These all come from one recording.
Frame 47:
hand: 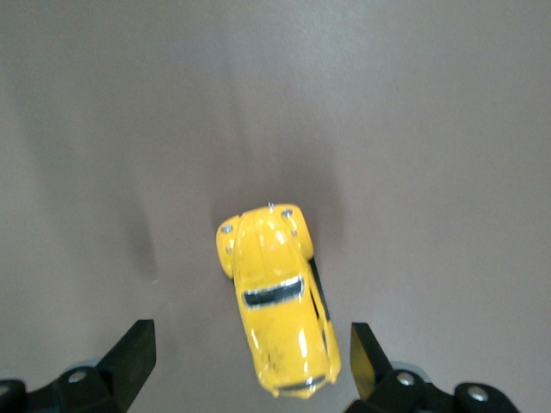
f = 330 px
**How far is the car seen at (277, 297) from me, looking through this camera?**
I'd say 15.4 centimetres.

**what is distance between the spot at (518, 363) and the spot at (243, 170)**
I'd say 19.3 centimetres.

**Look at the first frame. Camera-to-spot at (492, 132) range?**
It's 17.5 centimetres away.

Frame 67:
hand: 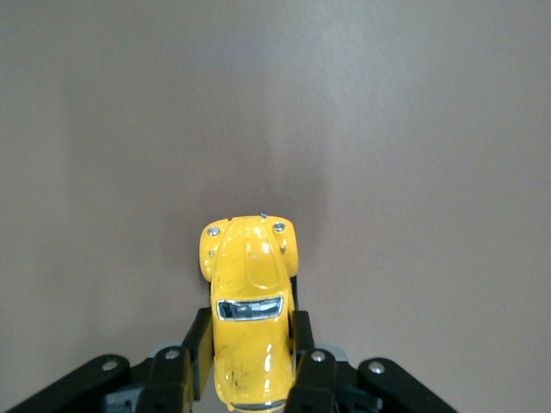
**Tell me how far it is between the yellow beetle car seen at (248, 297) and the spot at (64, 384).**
Looks like 6.9 centimetres.

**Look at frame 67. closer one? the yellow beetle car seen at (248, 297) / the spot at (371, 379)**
The spot at (371, 379) is nearer.

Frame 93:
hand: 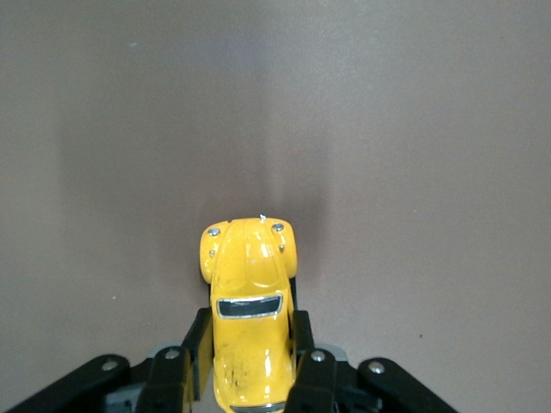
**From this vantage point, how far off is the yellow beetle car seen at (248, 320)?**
14.3 centimetres from the camera.

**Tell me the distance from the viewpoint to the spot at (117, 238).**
Depth: 17.6 centimetres.

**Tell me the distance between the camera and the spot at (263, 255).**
It's 15.0 centimetres away.

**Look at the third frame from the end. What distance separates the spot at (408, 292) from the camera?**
Maybe 18.6 centimetres.

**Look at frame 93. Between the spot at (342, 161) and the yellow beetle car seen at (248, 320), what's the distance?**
It comes to 9.3 centimetres.

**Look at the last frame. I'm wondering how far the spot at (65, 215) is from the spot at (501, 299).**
approx 24.0 centimetres

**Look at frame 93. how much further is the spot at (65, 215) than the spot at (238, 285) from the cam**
Around 2.8 centimetres deeper.

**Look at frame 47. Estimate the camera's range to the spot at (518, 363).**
Around 19.1 centimetres.

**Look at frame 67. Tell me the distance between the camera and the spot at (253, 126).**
Close to 17.8 centimetres.

